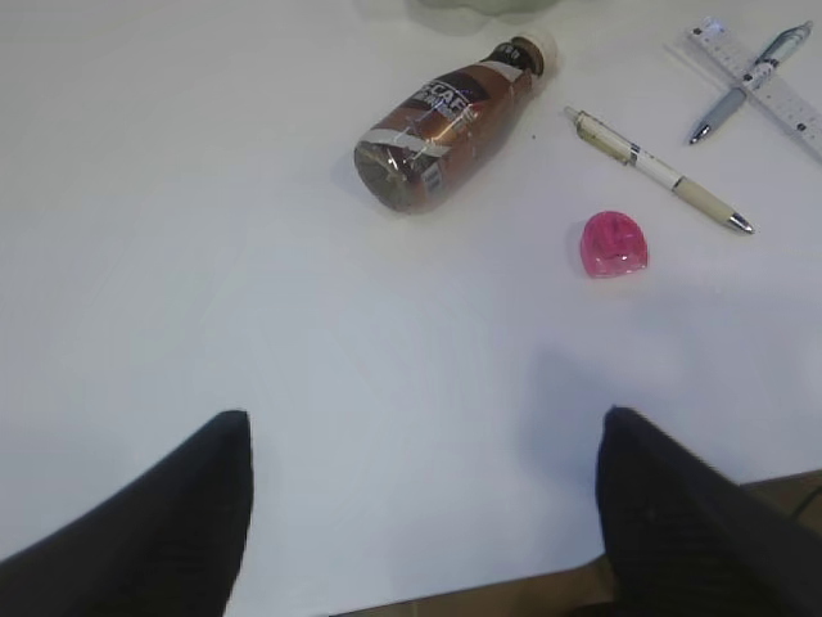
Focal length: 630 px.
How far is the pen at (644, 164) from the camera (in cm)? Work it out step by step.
True size: about 14.9 cm
Edge pixels: (565, 113), (751, 233)
Apparent size = sqrt((751 - 565)^2 + (233 - 113)^2) = 221 px
Depth = focal length * true size / apparent size = 630 * 14.9 / 221 = 42.5 cm
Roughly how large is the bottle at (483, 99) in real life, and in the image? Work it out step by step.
True size: about 16.9 cm
Edge pixels: (371, 192), (553, 41)
Apparent size = sqrt((553 - 371)^2 + (192 - 41)^2) = 236 px
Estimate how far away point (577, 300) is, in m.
0.395
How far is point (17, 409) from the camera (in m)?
0.394
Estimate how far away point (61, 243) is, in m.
0.445
